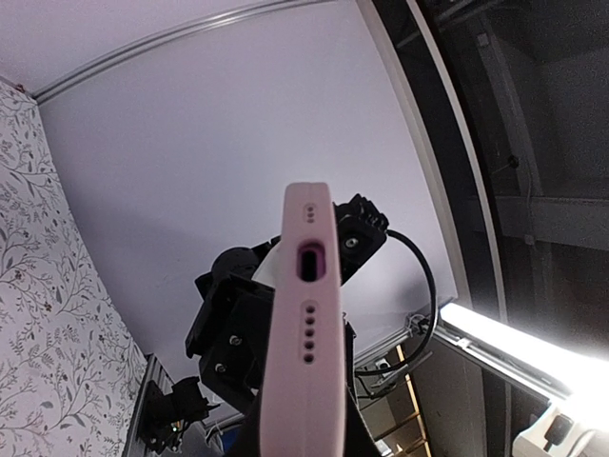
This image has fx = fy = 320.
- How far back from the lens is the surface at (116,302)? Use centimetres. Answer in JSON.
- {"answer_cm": 70.4}
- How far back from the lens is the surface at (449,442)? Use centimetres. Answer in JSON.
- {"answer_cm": 384.3}
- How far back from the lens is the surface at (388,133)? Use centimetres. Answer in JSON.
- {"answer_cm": 88.5}
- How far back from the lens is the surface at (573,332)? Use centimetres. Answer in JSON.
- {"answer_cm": 197.2}
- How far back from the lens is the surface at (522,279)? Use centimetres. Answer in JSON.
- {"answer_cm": 225.8}
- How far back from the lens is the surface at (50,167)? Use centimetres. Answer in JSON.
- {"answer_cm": 57.4}
